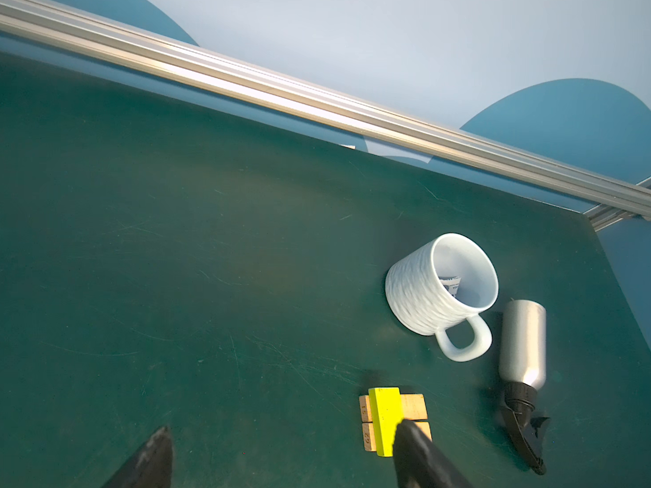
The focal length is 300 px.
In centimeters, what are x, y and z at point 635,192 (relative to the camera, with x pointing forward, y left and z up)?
(60.9, -52.5, 8.0)

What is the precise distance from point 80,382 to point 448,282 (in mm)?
422

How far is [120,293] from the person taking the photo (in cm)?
27.8

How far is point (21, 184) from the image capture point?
0.286 metres

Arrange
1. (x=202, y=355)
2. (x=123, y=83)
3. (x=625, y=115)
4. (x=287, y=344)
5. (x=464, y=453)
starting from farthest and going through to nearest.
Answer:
(x=625, y=115) → (x=123, y=83) → (x=464, y=453) → (x=287, y=344) → (x=202, y=355)

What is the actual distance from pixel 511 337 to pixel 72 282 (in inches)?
20.67

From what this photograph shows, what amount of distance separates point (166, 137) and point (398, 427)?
1.385 ft

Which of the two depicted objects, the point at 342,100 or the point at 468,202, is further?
the point at 468,202

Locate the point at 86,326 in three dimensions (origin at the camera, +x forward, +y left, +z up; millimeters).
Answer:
(253, 231, -74)

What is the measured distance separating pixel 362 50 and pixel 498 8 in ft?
0.493

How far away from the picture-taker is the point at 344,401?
324mm

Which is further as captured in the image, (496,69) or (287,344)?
(496,69)

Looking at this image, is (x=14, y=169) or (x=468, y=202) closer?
(x=14, y=169)

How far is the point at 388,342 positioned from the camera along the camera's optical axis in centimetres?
38.0

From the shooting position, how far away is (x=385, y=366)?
1.190ft

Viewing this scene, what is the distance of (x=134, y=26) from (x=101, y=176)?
0.542ft

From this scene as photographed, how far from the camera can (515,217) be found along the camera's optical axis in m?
0.601

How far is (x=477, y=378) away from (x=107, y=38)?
0.581 metres

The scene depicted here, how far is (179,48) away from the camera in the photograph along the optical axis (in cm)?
34.3

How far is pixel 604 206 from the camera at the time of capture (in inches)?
26.45

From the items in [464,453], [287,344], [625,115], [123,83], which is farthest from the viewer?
[625,115]

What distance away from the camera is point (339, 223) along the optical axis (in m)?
0.435

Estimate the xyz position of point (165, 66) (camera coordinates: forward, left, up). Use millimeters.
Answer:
(341, 190, 194)
